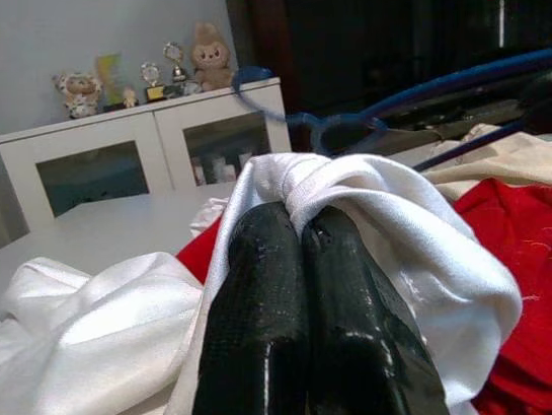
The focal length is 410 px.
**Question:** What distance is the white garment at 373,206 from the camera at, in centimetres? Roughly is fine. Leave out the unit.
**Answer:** 8

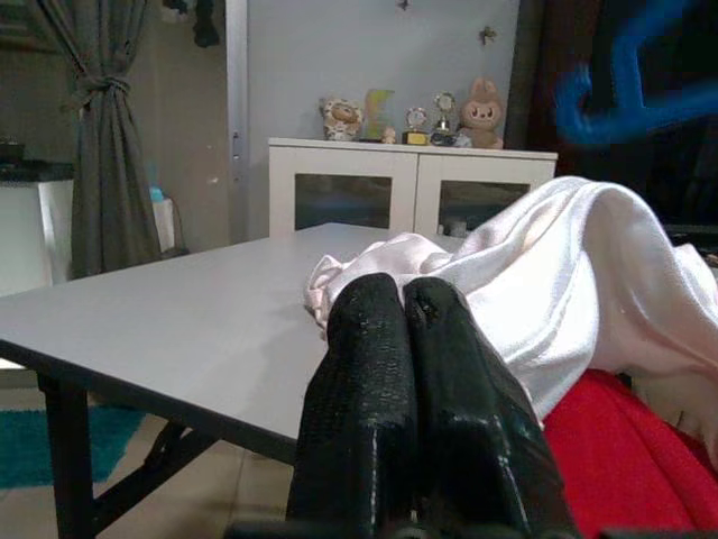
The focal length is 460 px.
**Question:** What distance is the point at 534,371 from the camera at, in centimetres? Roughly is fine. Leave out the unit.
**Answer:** 15

